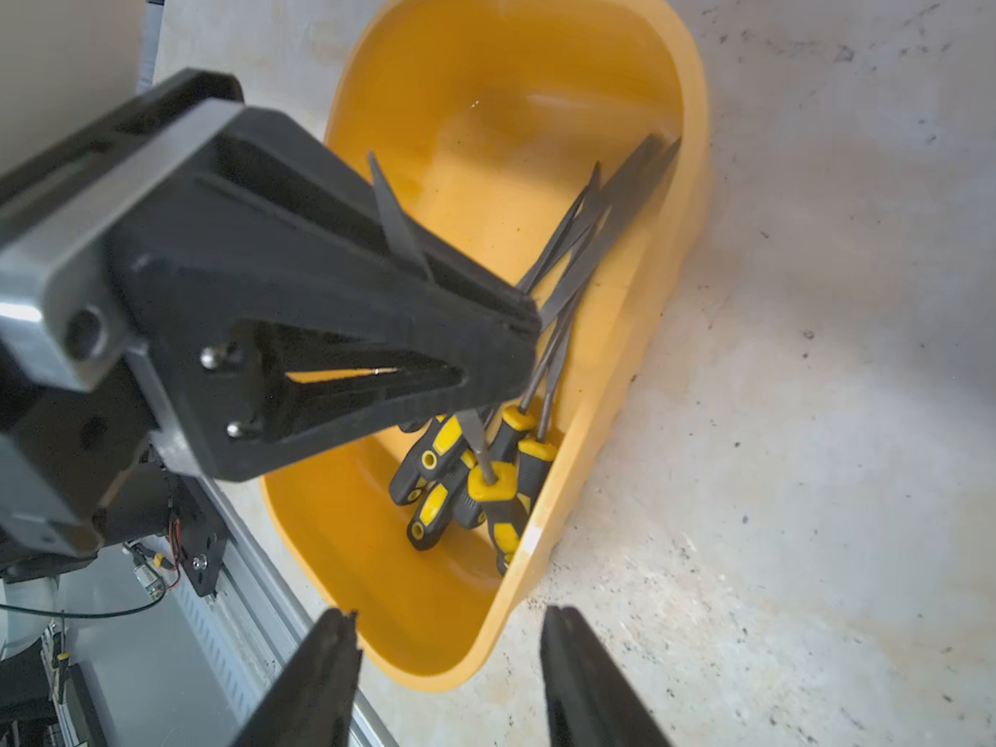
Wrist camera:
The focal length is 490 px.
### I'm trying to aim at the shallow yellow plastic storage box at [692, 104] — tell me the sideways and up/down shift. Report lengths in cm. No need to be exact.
6 to the right and 8 up

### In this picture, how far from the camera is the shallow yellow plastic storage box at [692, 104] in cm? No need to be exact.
13

